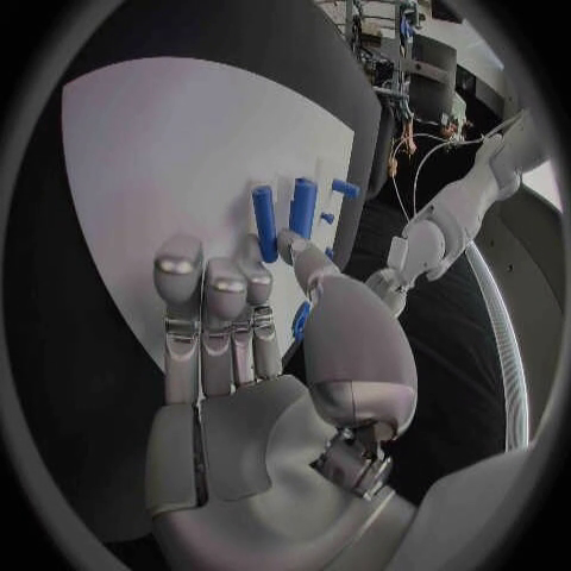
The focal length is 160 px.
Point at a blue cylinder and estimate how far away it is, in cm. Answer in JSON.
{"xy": [302, 208], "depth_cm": 14.6}
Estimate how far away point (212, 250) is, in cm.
11.8
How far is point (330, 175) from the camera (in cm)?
21.9
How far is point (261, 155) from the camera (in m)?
0.116
